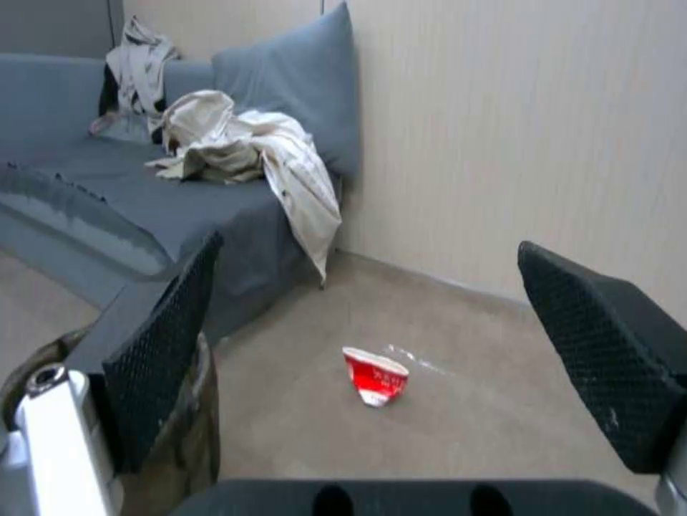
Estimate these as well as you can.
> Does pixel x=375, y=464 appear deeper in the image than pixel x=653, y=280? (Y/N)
N
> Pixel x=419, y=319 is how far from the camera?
~112.1 centimetres
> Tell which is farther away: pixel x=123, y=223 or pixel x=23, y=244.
Pixel x=23, y=244
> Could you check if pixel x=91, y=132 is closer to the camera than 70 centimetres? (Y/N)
N
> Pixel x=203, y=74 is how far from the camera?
~147.4 centimetres
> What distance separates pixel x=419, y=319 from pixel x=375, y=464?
~49.2 centimetres
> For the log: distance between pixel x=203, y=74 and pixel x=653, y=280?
~169.0 centimetres
